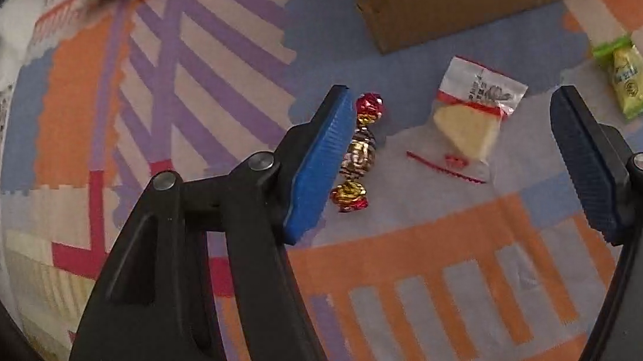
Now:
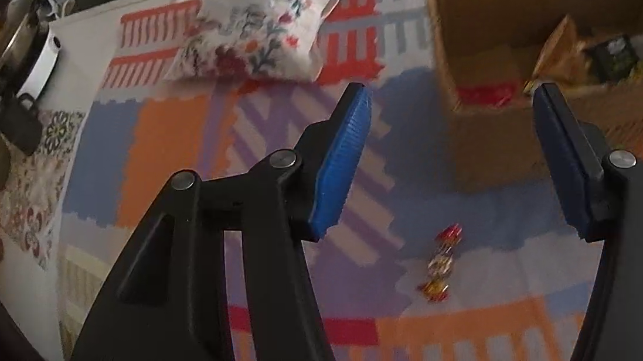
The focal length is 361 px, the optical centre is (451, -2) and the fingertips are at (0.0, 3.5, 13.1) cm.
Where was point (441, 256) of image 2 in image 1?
[354, 142]
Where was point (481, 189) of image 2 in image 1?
[406, 45]
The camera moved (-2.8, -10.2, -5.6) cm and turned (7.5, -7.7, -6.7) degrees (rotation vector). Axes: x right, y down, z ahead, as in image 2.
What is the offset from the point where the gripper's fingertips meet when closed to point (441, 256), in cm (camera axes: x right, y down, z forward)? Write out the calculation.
In image 1: (354, 142)
Lens distortion: too large to triangulate
Depth ≈ 21.0 cm
Right of the camera ≈ -0.8 cm
Down from the camera ≈ 18.4 cm
From the fingertips = (right, down, depth) - fingertips = (-0.8, 18.4, 21.0) - (0.0, 3.5, 13.1) = (-0.8, 14.9, 7.9) cm
Between the fingers? no
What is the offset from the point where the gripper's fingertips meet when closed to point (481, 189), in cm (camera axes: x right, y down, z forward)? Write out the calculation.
In image 1: (406, 45)
Lens distortion: too large to triangulate
Depth ≈ 25.4 cm
Right of the camera ≈ 2.3 cm
Down from the camera ≈ 15.0 cm
From the fingertips = (right, down, depth) - fingertips = (2.3, 15.0, 25.4) - (0.0, 3.5, 13.1) = (2.3, 11.5, 12.3) cm
Between the fingers? no
